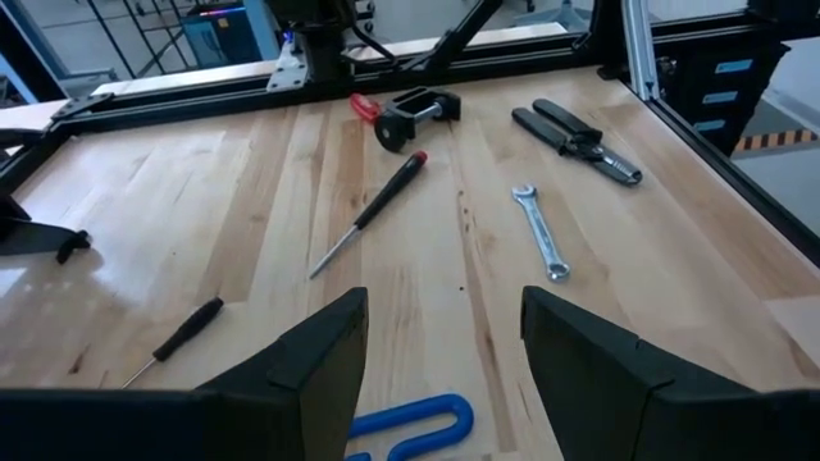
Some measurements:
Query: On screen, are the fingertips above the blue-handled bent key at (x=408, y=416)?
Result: Yes.
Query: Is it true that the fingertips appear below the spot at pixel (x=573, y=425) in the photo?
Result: No.
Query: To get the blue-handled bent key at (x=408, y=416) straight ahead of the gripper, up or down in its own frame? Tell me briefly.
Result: Move the gripper down.
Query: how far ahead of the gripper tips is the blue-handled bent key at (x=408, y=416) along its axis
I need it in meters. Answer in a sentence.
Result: To be level with the blue-handled bent key at (x=408, y=416), the gripper must still advance 0.089 m.
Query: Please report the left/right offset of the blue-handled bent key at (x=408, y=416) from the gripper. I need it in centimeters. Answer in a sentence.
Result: The left-right offset of the blue-handled bent key at (x=408, y=416) with respect to the end effector is 1.3 cm left.
